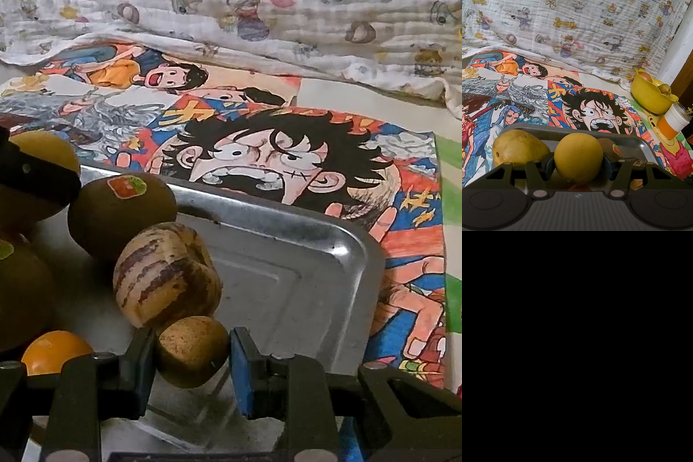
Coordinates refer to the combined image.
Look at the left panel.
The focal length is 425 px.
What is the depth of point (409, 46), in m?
0.402
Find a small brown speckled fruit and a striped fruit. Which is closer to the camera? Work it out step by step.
Small brown speckled fruit: at (191, 348), depth ≈ 13.2 cm
Striped fruit: at (165, 280), depth ≈ 17.7 cm
Comparison: 13.2 < 17.7
Closer to the camera: small brown speckled fruit
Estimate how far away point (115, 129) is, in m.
0.398
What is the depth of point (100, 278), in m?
0.234
